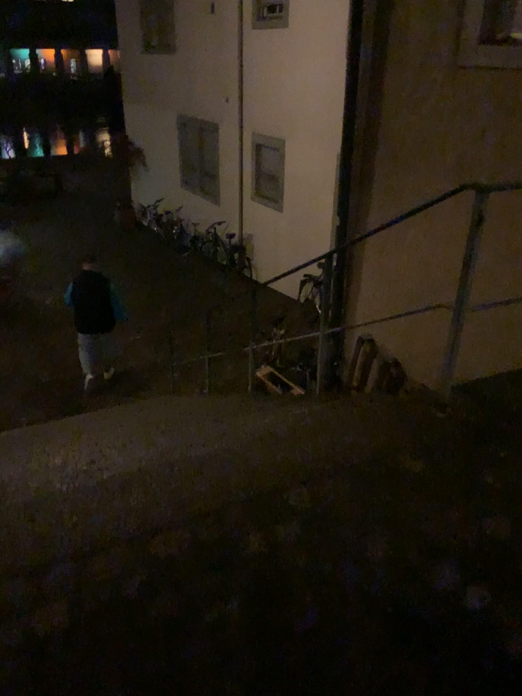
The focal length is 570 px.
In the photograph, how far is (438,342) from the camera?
168 inches

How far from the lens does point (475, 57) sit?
3.53m

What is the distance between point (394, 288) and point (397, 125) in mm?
1241

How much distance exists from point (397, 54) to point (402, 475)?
11.0 ft

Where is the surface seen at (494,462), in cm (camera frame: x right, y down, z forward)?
(82, 43, 200)

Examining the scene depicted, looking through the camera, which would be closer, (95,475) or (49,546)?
(49,546)

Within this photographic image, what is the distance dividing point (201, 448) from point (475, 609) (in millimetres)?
1068

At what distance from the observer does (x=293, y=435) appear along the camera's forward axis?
227 centimetres

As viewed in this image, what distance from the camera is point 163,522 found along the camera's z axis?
5.70ft

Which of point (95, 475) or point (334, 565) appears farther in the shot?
point (95, 475)

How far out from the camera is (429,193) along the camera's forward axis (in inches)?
159

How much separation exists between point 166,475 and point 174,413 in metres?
1.80

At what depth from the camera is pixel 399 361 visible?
475 centimetres

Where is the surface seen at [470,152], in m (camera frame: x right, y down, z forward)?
(1.35, -1.21, 3.68)

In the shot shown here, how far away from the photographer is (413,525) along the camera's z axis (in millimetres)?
1737

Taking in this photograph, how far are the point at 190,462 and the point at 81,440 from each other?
1.92 m

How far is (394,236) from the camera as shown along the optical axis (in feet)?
14.8

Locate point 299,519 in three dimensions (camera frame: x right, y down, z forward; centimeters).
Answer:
(12, 55, 175)

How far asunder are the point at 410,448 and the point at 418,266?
2528mm

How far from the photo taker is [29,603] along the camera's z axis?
146cm
